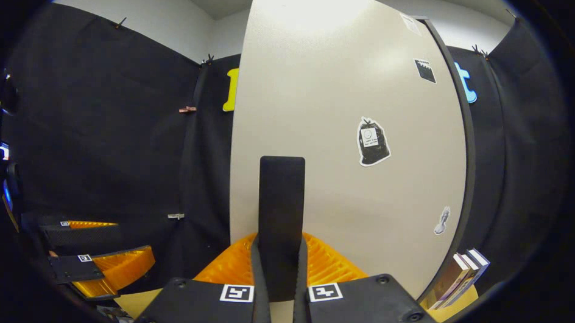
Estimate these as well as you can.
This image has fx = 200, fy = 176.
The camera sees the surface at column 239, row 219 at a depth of 15.8 centimetres.
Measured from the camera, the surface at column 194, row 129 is 109.3 centimetres away.
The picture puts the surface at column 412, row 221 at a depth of 15.6 centimetres.
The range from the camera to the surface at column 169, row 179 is 96.1 centimetres.
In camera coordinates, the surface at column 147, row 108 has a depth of 91.3 centimetres.
